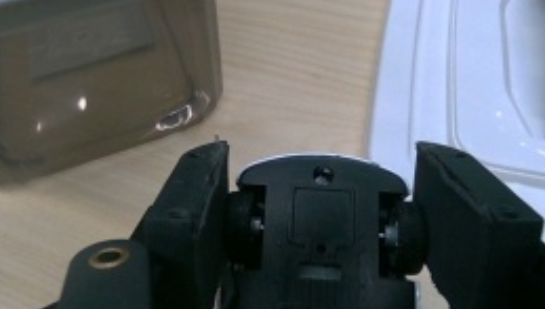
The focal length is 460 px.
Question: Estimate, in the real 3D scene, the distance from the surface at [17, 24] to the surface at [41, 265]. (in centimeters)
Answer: 10.3cm

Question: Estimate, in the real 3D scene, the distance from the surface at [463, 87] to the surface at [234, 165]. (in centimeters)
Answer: 11.6cm

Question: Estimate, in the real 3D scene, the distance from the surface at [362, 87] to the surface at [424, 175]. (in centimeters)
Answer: 14.7cm

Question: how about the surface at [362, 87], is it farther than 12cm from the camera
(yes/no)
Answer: Yes

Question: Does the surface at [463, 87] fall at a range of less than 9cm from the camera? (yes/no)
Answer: No

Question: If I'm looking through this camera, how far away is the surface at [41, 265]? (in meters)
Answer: 0.186m

